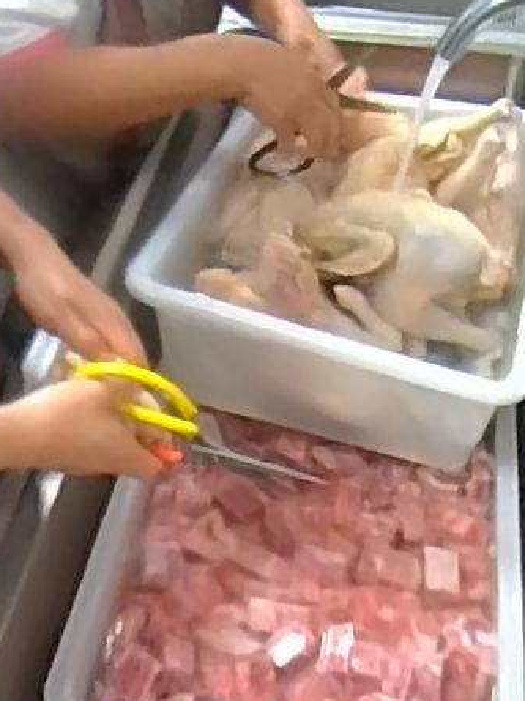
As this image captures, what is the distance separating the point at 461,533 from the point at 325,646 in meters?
0.177

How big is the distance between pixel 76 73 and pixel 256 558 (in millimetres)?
472

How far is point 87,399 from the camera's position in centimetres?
69.3

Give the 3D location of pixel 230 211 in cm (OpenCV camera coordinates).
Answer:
(-3.2, -14.3, 103.3)

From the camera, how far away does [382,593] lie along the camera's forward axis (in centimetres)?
88.7

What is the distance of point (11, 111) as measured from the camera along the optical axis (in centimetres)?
96.1

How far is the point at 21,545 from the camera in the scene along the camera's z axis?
78.6 centimetres

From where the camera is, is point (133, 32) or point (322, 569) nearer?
point (322, 569)

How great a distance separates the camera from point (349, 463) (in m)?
0.971

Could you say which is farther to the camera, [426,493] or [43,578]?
[426,493]

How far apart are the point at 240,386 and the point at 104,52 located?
1.073 ft

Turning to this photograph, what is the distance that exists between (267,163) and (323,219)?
0.164m

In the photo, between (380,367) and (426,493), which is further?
(426,493)

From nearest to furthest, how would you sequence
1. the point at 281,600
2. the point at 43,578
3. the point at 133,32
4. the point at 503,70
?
the point at 43,578
the point at 281,600
the point at 133,32
the point at 503,70

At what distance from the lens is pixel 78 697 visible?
79.2 centimetres

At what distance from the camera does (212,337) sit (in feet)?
2.995

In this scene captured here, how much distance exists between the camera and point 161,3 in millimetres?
1023

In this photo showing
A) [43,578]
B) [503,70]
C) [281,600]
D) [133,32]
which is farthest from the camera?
[503,70]

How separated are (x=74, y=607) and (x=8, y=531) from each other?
0.095m

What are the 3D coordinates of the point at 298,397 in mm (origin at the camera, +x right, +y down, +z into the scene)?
(34, 44, 922)

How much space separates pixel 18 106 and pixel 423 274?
0.410 meters

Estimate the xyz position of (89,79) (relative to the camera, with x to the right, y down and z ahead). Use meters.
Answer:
(-0.157, -0.248, 0.928)

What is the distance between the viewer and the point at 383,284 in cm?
91.1
